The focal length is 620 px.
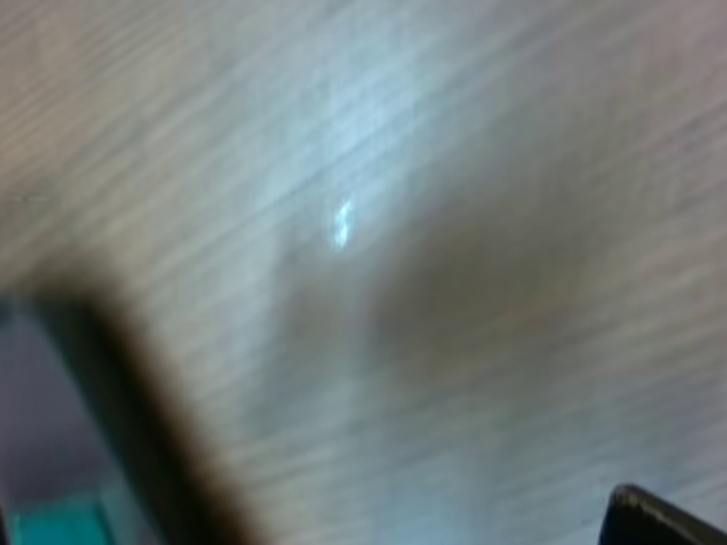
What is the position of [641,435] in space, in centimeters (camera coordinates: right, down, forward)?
(9.0, 5.3, 20.9)

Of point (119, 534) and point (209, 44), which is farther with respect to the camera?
point (119, 534)

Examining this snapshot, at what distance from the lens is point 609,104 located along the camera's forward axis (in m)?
0.198

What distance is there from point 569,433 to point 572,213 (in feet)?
0.237

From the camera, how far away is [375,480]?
219mm

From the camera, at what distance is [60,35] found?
20.7cm

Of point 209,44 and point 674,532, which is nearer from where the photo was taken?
point 674,532

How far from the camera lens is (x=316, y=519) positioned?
0.729 ft

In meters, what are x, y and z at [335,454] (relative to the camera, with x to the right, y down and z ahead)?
(-0.010, 0.064, 0.219)

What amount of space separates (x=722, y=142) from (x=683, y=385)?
0.248 ft

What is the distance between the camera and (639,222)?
7.92 inches

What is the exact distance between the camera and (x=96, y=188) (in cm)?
21.3

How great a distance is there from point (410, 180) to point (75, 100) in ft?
0.394

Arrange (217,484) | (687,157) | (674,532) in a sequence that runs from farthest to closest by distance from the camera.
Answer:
(217,484)
(687,157)
(674,532)

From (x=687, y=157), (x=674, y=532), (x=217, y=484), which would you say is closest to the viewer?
(x=674, y=532)

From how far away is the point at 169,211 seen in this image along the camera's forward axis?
0.212m

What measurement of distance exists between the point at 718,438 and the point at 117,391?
0.652 feet

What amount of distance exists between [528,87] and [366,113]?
0.051 metres

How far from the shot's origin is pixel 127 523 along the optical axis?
0.741ft

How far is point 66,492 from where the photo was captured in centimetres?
22.6

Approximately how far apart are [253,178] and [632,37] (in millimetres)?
124

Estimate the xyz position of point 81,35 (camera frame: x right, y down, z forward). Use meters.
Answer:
(-0.098, -0.082, 0.207)
